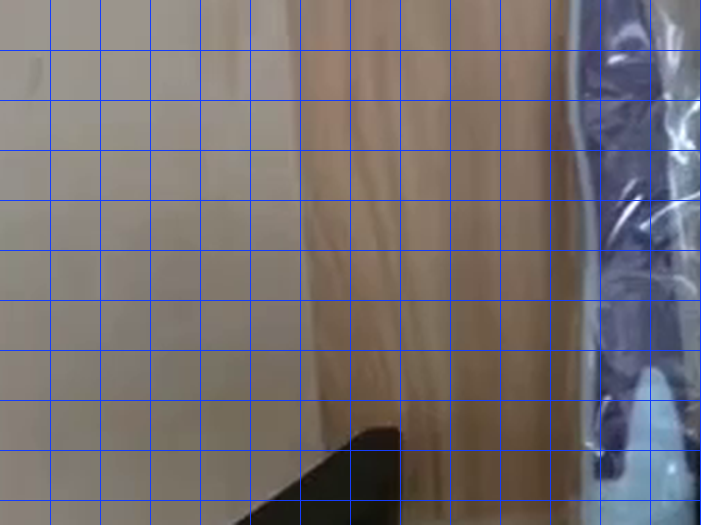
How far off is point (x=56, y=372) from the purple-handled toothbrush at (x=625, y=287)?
0.070 m

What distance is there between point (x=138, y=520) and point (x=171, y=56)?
0.057 m

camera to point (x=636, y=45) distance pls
0.093 m

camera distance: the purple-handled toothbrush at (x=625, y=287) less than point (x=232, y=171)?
yes

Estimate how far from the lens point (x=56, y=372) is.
0.115 m

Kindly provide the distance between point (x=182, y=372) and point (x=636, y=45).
0.066 m

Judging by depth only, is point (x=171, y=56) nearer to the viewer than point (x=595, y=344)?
no

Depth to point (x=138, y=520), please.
0.112 m

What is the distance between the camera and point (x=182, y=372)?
0.112 m

